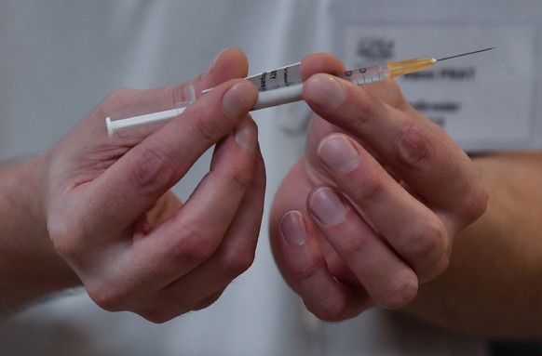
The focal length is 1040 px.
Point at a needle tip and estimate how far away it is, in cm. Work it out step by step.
Position in the image: (466, 54)
Endpoints: (437, 60), (494, 47)
Span in the image = √((494 - 437)² + (60 - 47)²) = 58 px
Actual span ≈ 2.4 cm
Depth = focal length · actual span / span in the image = 1040 · 2.4 / 58 = 43.0 cm
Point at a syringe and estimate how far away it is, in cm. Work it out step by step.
Position in the image: (290, 86)
Endpoints: (108, 123), (494, 47)
Span in the image = √((494 - 108)² + (123 - 47)²) = 393 px
Actual span ≈ 14.7 cm
Depth = focal length · actual span / span in the image = 1040 · 14.7 / 393 = 38.9 cm
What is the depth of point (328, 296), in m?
0.416
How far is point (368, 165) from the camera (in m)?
0.376
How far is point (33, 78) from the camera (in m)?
0.501
